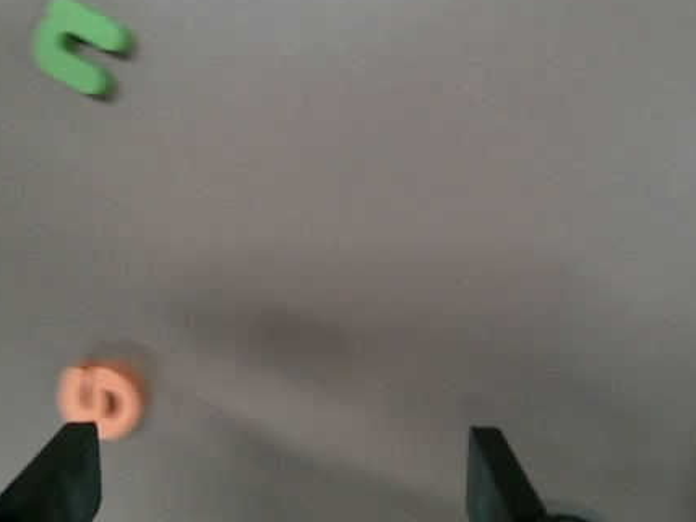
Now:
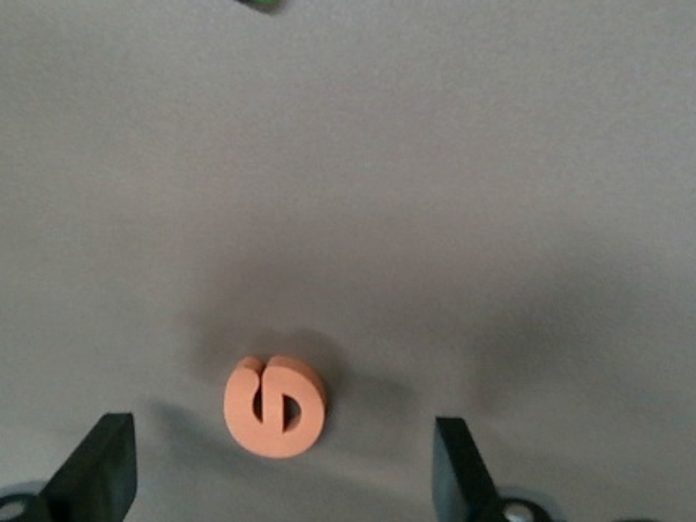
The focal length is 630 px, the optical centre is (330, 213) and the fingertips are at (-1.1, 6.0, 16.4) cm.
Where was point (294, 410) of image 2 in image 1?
[115, 400]
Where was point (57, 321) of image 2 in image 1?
out of view
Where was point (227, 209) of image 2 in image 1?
[72, 246]
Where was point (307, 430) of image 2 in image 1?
[122, 416]
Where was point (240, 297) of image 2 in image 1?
[78, 313]
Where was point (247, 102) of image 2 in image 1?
[86, 167]
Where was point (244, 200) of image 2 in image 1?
[85, 239]
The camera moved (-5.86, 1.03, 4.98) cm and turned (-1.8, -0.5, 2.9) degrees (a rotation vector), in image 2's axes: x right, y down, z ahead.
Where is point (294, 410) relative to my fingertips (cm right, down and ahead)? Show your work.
Match in image 1: (115, 400)
Lens distortion: small
Corrected for the turn = (115, 400) rotated by (1.8, 0.5, -2.9) degrees = (132, 388)
Disparity in x = 132 - 294 = -162 px
Pixels from centre = 132 - 330 = -198 px
Depth = (focal length × move right - pixels from centre × move ahead) / disparity = (630 × (-5.86) - (-198) × 4.98) / (-162) = (-3691.8 - (-986.04)) / (-162) = -2705.76 / (-162) = 16.7 cm
Right of the camera = (x - centre x) × depth / focal length = (294 - 330) × 16.7 / 630 = -1.0 cm
Down from the camera = (y - centre y) × depth / focal length = (410 - 213) × 16.7 / 630 = 5.2 cm
From the fingertips = (right, down, depth) - fingertips = (-1.0, 5.2, 16.7) - (-1.1, 6.0, 16.4) = (0.1, -0.8, 0.3) cm
Between the fingers? yes
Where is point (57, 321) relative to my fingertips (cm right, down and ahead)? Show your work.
Match in image 1: out of view, so can't triangulate
Depth ≈ 16.6 cm
Right of the camera = (x - centre x) × depth / focal length = (57 - 330) × 16.6 / 630 = -7.2 cm
Down from the camera = (y - centre y) × depth / focal length = (321 - 213) × 16.6 / 630 = 2.8 cm
From the fingertips = (right, down, depth) - fingertips = (-7.2, 2.8, 16.6) - (-1.1, 6.0, 16.4) = (-6.1, -3.2, 0.2) cm
Between the fingers? no
